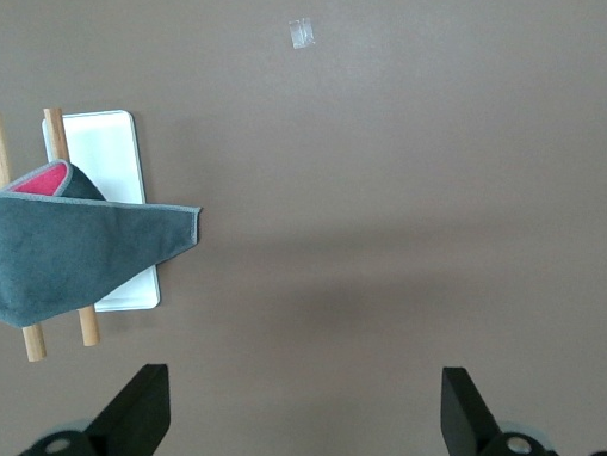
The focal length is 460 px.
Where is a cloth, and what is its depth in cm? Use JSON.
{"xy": [55, 248], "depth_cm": 44.0}
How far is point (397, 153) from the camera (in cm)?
53.7
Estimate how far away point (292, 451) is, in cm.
60.3
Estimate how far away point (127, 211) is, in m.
0.497
